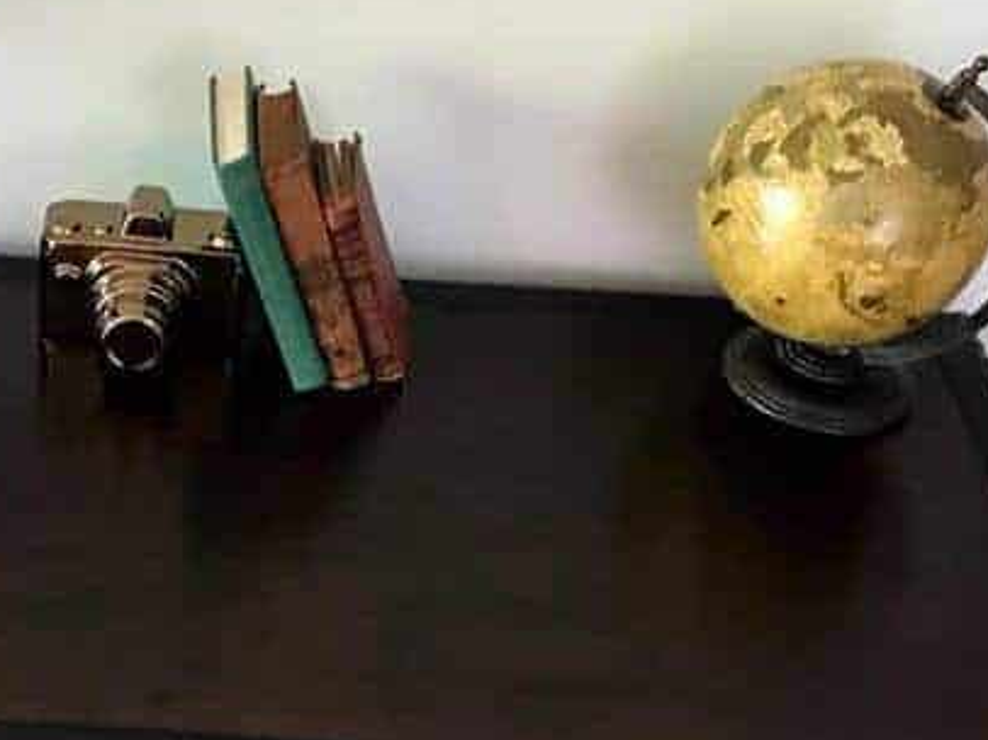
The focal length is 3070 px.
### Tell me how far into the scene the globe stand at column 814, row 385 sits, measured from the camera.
Roughly 2.36m.

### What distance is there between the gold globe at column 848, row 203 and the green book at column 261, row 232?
Roughly 0.42m.

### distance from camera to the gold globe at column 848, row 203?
Roughly 2.19m.

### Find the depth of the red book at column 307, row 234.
Roughly 2.26m.

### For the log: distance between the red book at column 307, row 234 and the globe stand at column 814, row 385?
Roughly 0.42m.

